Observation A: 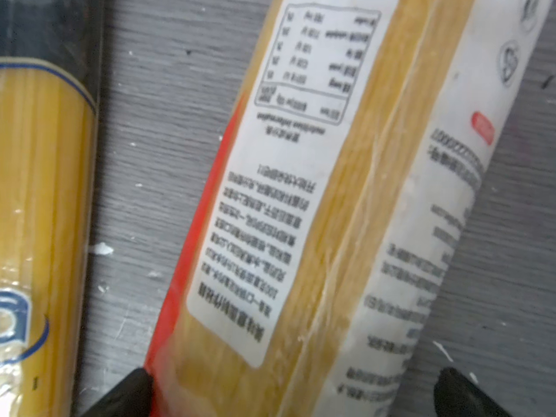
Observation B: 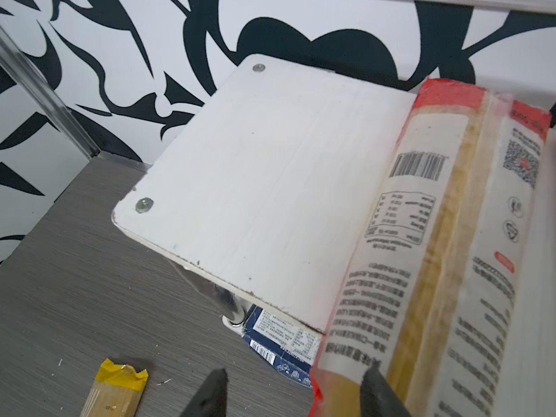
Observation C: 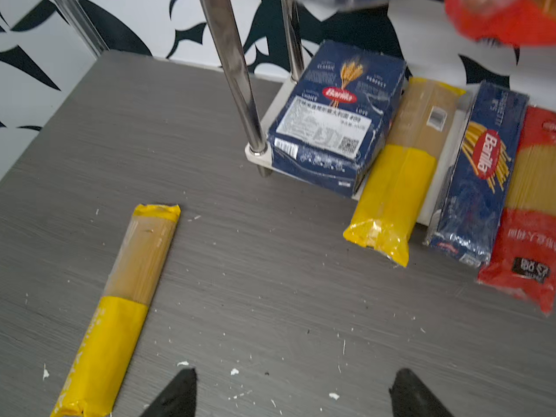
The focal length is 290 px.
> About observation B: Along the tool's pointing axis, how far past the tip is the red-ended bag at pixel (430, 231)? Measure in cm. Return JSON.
{"value_cm": 6.5}
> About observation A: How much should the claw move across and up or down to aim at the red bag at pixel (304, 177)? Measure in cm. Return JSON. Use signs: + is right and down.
{"right_cm": 0.3, "down_cm": -6.1}
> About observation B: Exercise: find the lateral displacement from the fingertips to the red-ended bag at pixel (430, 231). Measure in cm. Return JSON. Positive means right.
{"right_cm": 6.9}
